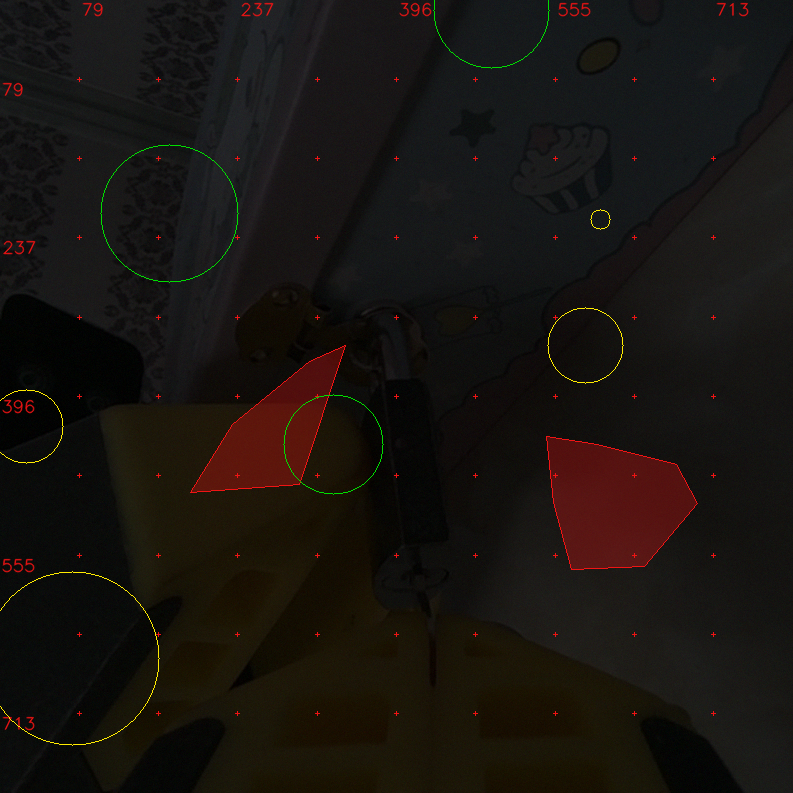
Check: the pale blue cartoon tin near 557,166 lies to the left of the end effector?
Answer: nope
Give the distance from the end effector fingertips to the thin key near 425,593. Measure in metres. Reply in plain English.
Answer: Estimated at 0.010 metres.
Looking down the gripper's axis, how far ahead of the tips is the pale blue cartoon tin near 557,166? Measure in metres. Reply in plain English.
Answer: 0.045 metres more.
